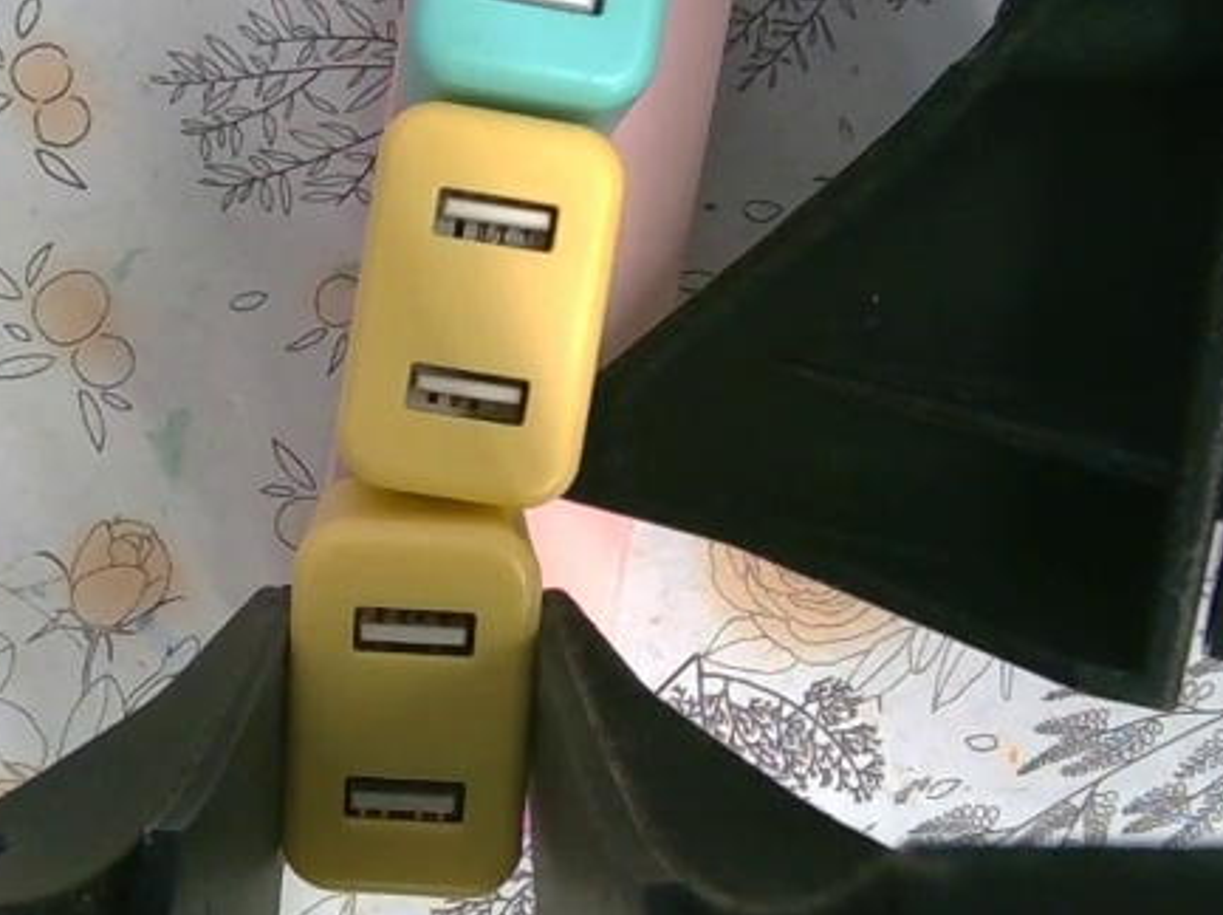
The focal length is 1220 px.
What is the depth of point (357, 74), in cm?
19.2
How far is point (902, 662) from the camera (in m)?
0.205
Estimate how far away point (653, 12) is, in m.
0.121
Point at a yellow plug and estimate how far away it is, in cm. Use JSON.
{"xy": [484, 286], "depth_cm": 12.5}
